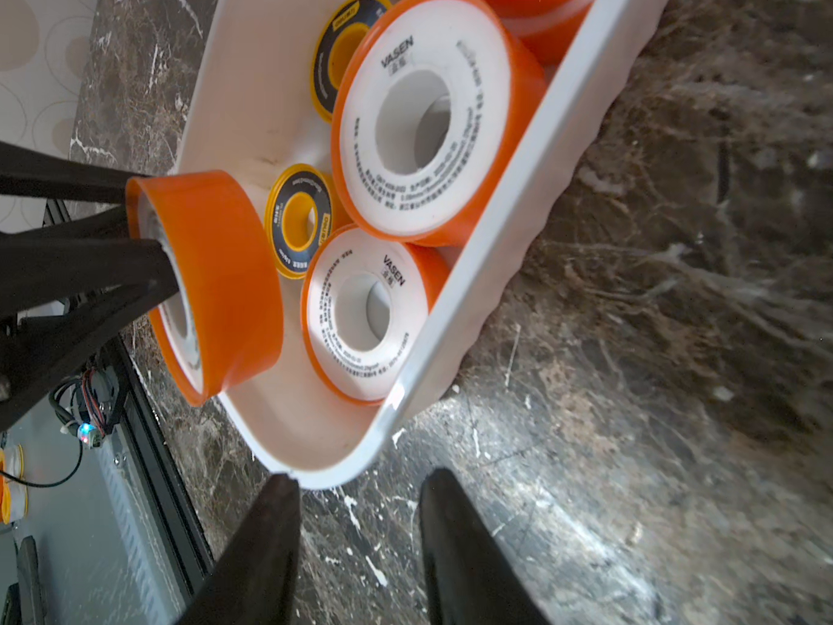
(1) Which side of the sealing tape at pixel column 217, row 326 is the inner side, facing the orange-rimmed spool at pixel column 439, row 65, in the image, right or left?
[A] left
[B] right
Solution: B
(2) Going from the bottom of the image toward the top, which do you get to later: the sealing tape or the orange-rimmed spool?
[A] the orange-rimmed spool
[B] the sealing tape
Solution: A
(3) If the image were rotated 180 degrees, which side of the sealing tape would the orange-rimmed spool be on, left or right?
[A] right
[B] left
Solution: B
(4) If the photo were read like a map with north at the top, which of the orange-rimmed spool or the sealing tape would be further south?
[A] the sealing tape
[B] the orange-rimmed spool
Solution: A
